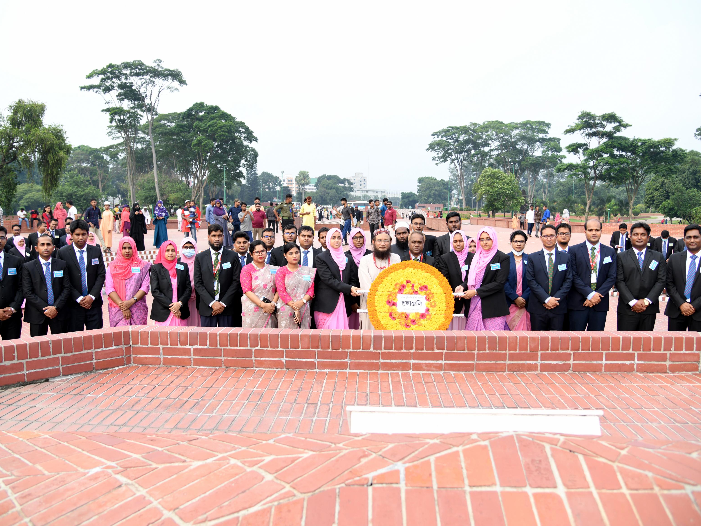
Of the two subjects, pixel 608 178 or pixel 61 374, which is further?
pixel 608 178

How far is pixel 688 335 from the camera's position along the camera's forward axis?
4197 millimetres

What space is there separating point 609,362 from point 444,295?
60.5 inches

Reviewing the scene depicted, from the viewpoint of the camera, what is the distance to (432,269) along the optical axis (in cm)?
492

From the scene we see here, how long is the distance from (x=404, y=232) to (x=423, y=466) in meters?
4.72

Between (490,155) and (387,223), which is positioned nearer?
(387,223)

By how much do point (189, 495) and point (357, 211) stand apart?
77.3 feet

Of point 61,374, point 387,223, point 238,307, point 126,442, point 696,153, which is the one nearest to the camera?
point 126,442

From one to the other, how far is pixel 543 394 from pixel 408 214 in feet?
193

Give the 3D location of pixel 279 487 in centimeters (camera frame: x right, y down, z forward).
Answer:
(-28, 89, 189)

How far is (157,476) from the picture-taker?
2.04 meters

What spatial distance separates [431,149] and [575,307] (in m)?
70.9

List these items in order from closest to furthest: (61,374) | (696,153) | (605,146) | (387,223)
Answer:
(61,374)
(387,223)
(605,146)
(696,153)

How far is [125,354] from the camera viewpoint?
4.15 meters

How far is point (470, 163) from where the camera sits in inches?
2869

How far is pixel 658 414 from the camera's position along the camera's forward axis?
338 centimetres

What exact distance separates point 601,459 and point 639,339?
270 cm

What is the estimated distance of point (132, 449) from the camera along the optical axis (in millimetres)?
2415

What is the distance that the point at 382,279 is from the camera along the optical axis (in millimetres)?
4917

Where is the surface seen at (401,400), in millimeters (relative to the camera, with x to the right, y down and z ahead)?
(365, 982, 3453)

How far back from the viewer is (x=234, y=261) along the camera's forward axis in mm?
5666

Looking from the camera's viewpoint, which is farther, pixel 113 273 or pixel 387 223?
pixel 387 223

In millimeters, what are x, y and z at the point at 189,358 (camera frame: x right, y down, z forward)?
(-1399, 831, 4120)
